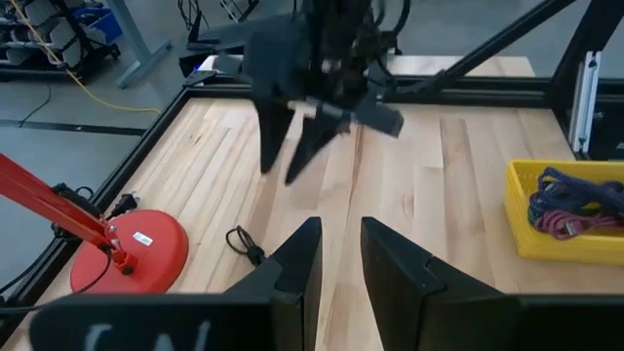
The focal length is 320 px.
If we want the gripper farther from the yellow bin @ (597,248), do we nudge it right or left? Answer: Left
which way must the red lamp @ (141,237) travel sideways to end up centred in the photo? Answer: Right
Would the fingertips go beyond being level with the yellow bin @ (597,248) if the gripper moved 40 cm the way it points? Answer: Yes
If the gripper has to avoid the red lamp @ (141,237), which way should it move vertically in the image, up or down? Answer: Up
